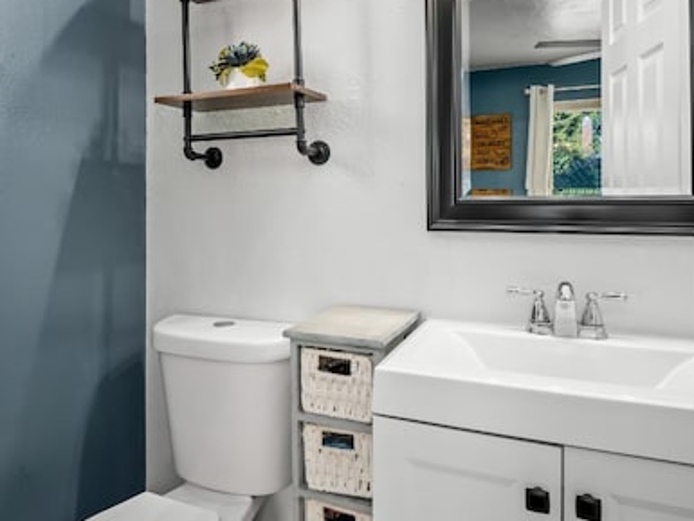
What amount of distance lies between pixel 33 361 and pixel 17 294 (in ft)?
0.59

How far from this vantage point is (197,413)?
5.11 feet

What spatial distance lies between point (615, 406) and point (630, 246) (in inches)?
19.2

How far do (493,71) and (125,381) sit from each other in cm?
135

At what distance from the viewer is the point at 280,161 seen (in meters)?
1.66

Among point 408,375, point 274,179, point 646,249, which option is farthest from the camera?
point 274,179

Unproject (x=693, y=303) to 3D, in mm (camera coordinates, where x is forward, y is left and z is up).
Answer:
(1346, -727, -85)

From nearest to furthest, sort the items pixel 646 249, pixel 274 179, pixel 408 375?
pixel 408 375, pixel 646 249, pixel 274 179

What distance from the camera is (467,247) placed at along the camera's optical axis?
4.92ft

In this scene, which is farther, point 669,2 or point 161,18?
point 161,18

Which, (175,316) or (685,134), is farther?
(175,316)

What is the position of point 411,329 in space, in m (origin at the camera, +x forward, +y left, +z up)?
(1.50, -0.15, -0.16)

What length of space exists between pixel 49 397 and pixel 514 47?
1.44 meters

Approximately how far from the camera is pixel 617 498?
1.03 meters

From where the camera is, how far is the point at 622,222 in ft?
4.44

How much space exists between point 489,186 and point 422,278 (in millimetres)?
282

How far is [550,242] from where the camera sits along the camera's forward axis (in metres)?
1.43

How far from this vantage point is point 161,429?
189cm

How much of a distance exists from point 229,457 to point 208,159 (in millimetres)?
806

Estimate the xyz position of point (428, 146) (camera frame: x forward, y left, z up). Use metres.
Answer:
(1.48, -0.20, 0.28)

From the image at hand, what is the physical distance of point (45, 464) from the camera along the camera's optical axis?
153 cm

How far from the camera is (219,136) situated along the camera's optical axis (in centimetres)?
162

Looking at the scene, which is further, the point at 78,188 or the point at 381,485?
the point at 78,188
